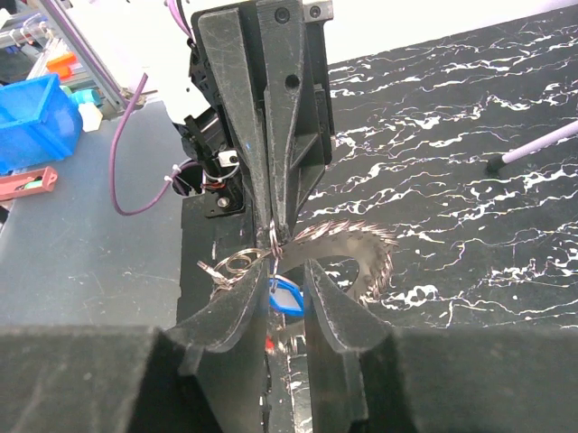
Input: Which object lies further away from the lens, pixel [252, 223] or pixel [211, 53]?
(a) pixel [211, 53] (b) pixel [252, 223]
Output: b
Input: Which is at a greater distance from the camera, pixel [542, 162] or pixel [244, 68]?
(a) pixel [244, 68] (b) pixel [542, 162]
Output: b
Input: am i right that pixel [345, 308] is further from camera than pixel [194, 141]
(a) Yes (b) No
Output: b
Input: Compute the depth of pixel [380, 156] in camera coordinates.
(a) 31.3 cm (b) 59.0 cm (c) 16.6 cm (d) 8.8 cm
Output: b
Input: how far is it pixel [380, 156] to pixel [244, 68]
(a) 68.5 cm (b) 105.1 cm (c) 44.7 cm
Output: c
